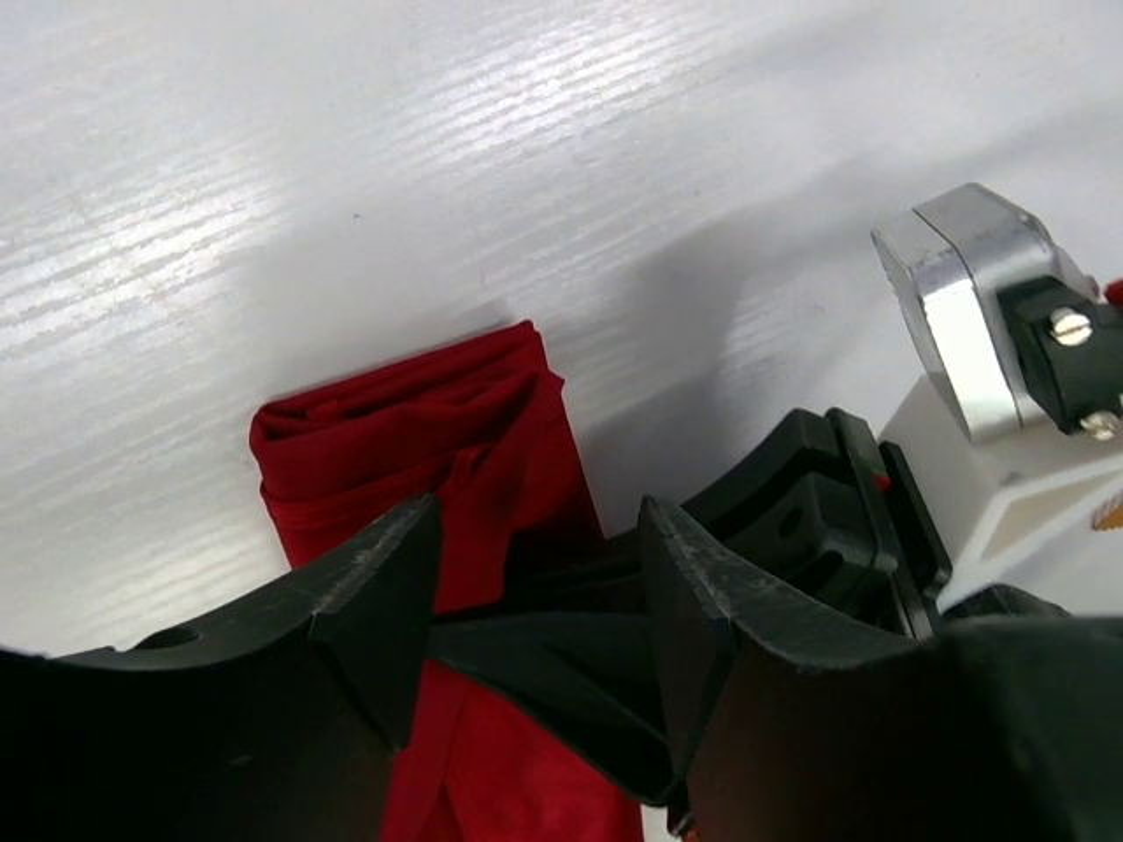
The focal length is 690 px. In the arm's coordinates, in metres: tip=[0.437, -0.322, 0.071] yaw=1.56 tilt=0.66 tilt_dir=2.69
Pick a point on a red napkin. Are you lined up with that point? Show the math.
Red napkin: at (462, 421)
Where the gripper would land if lowered straight down: (509, 464)
Gap right in the picture ≈ -0.010 m
Gap up in the picture ≈ 0.012 m
Picture right, in the arm's axes = (cos(yaw), sin(yaw)) = (cos(1.56), sin(1.56)) = (0.011, 1.000)
Picture up, in the arm's axes = (-sin(yaw), cos(yaw)) = (-1.000, 0.011)
Move = gap right × picture right + gap up × picture up = -0.010 × (0.011, 1.000) + 0.012 × (-1.000, 0.011) = (-0.012, -0.010) m
Goal = tip + move = (0.437, -0.322) + (-0.012, -0.010) = (0.425, -0.332) m
Length of the move = √((-0.012)² + (-0.010)²) = 0.016 m
Lined up (within 0.02 m)? 0.016 < 0.02, so yes
